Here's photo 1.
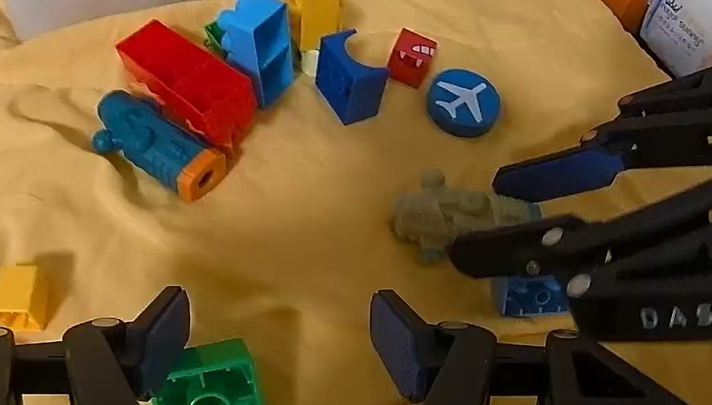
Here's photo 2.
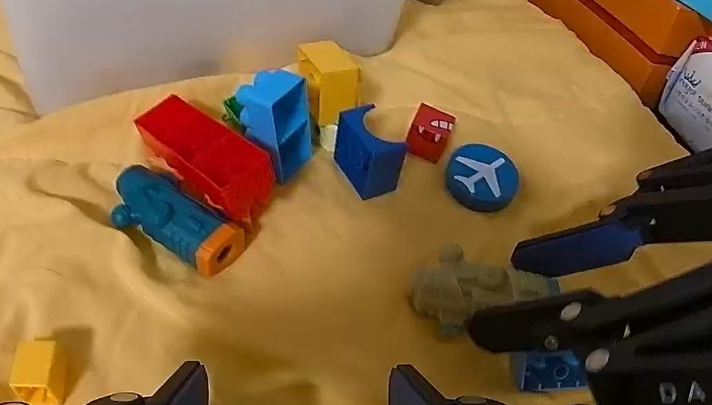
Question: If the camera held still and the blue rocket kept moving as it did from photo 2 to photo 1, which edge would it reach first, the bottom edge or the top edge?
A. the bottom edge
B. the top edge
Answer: B.

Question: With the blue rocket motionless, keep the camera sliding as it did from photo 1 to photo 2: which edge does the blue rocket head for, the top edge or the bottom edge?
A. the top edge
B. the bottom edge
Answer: B.

